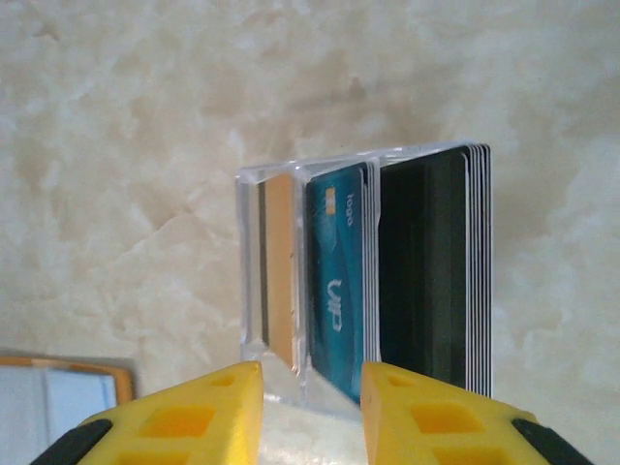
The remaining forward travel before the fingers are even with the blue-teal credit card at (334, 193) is 0.076 m.
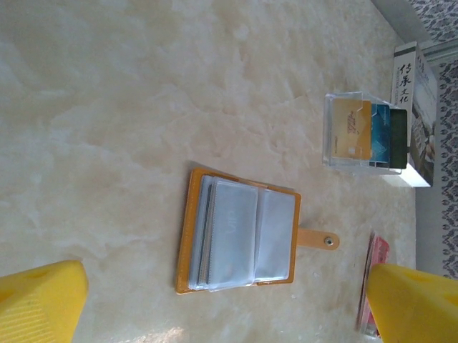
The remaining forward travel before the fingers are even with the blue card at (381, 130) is 0.323 m.
